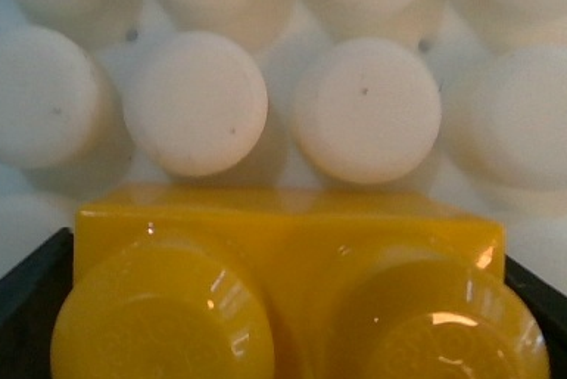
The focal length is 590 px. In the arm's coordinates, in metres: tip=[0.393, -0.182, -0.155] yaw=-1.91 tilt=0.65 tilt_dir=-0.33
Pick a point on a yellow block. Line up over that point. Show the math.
Yellow block: at (295, 339)
Going straight down, the gripper lands at: (263, 258)
Error right in the picture: about 0.002 m
Error up in the picture: about -0.009 m
Picture right, in the arm's axes = (cos(yaw), sin(yaw)) = (cos(-1.91), sin(-1.91)) = (-0.333, -0.943)
Picture up, in the arm's axes = (-sin(yaw), cos(yaw)) = (0.943, -0.333)
Move = error right * picture right + error up * picture up = 0.002 * (-0.333, -0.943) + (-0.009) * (0.943, -0.333) = (-0.009, 0.001) m
New position = tip + move = (0.393, -0.182) + (-0.009, 0.001) = (0.384, -0.181) m
Distance to move = sqrt((-0.009)^2 + 0.001^2) = 0.009 m
Lined up already (within 0.02 m)? 0.009 < 0.02, so yes
